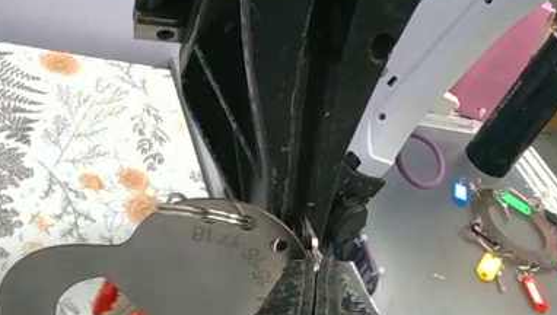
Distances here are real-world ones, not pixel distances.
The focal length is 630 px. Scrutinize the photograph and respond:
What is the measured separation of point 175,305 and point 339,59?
81 mm

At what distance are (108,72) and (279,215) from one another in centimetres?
56.8

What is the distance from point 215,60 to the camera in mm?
201

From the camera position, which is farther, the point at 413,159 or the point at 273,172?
the point at 413,159

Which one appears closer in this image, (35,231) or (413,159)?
(35,231)

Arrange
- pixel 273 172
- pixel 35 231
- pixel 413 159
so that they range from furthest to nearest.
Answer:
pixel 413 159
pixel 35 231
pixel 273 172

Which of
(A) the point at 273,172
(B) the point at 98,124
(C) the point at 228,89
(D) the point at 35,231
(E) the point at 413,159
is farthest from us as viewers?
(E) the point at 413,159

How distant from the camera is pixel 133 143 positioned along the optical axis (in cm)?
63.5

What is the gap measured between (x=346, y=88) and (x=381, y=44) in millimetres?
16

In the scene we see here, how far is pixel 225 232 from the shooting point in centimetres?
17.6

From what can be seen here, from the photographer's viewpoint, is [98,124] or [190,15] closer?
[190,15]

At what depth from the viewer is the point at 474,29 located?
17.17 inches

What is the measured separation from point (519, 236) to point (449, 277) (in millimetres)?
164

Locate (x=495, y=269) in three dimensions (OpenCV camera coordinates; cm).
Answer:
(24.9, 12.8, 69.5)

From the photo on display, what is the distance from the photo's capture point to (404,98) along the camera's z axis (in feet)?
1.514

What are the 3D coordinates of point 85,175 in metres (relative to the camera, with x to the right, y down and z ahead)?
(-0.172, 0.017, 0.579)

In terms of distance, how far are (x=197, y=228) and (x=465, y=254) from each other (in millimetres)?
591

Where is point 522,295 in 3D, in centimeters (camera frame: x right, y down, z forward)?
(27.9, 15.7, 68.6)

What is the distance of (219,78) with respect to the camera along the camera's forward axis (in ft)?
0.657

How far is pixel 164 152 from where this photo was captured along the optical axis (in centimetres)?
64.3

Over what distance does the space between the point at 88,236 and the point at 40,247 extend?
0.128ft

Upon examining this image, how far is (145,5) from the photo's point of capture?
21.4 cm

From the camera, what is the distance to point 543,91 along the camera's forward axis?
788 mm
